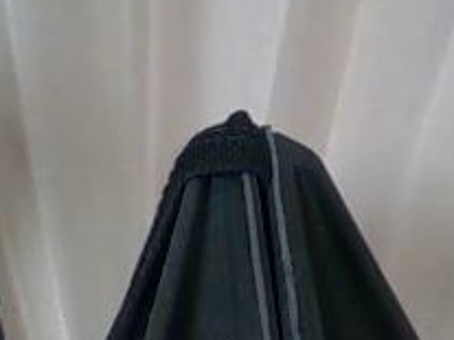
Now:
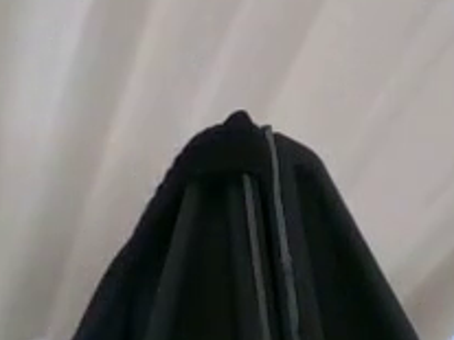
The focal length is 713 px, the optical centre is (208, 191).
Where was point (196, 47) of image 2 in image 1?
[391, 131]
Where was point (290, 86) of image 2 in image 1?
out of view
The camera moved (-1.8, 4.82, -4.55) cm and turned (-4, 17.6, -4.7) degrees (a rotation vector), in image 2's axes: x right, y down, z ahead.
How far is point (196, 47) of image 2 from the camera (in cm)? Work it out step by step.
Same point in image 1: (391, 131)
Lens distortion: small
Corrected for the turn = (391, 131) rotated by (4, -17.6, 4.7) degrees = (175, 89)
Disparity in y = 89 - 47 = 42 px
Pixels from centre = 89 - 191 = -102 px
Depth = (focal length * move down - pixels from centre * move ahead) / disparity = (713 * 4.82 - (-102) * (-4.55)) / 42 = (3436.66 - 464.1) / 42 = 2972.56 / 42 = 70.8 cm
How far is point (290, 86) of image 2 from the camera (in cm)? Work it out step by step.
Same point in image 1: out of view, so can't triangulate
Depth by eye ≈ 75.4 cm
